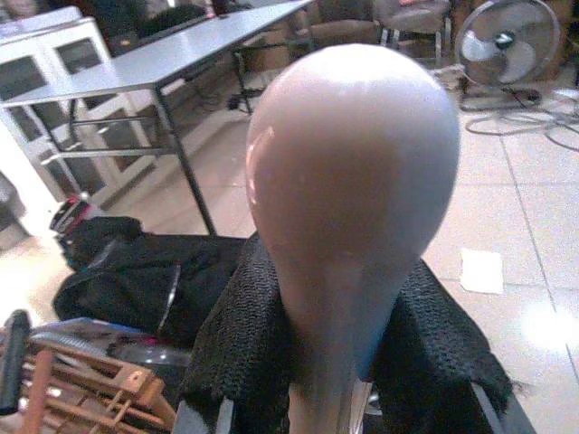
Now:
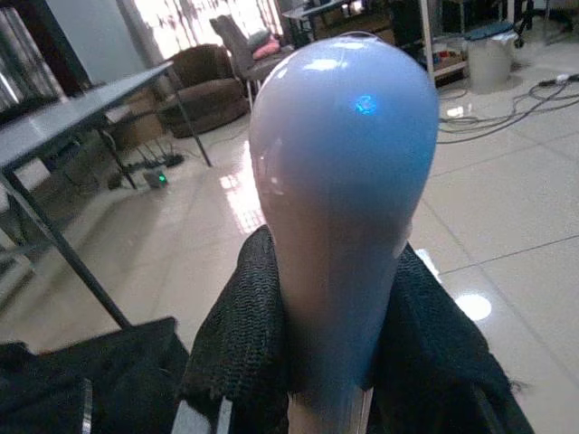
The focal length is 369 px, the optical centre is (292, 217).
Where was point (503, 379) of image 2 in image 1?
on the gripper
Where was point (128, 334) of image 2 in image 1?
[212, 240]
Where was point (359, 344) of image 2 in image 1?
on the gripper
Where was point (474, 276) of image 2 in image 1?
[541, 296]
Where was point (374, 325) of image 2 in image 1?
on the gripper
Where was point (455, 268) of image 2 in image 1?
[526, 284]
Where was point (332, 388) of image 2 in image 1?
on the gripper
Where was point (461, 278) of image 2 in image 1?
[528, 296]
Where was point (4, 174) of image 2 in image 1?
[154, 86]
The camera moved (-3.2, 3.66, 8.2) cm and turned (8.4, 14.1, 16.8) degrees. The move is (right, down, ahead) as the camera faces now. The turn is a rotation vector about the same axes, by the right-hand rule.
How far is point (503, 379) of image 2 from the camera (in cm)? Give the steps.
Match in image 1: it moves with the camera, so can't triangulate
Estimated depth ≈ 6.1 cm
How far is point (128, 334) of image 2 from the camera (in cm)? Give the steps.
Match in image 1: (212, 240)
Lens distortion: small
Corrected for the turn = (212, 240) rotated by (-8.4, -14.1, -16.8) degrees = (127, 338)
Disparity in y = 338 - 334 = 4 px, too small to triangulate
Estimated depth ≈ 87.8 cm
